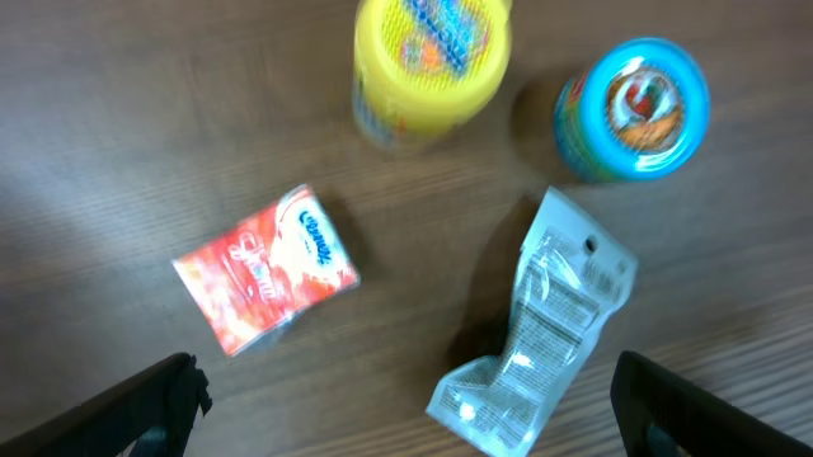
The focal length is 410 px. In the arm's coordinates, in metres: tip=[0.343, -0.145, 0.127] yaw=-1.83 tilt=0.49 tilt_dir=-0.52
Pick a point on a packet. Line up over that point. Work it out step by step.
Packet: pixel (275, 267)
Where the gripper would land: (372, 295)
Error right in the image ≈ -0.047 m
Error up in the image ≈ 0.018 m
Image right, in the arm's axes = (cos(yaw), sin(yaw)) = (cos(-1.83), sin(-1.83)) = (-0.256, -0.967)
Image up, in the arm's axes = (-sin(yaw), cos(yaw)) = (0.967, -0.256)
Move = error right · image right + error up · image up = -0.047 · (-0.256, -0.967) + 0.018 · (0.967, -0.256) = (0.029, 0.041) m
New position = tip + move = (0.343, -0.145) + (0.029, 0.041) = (0.372, -0.104) m
Length of the move = √(0.029² + 0.041²) = 0.050 m
Lined up before moving (within 0.02 m)? 0.050 ≥ 0.02, so no
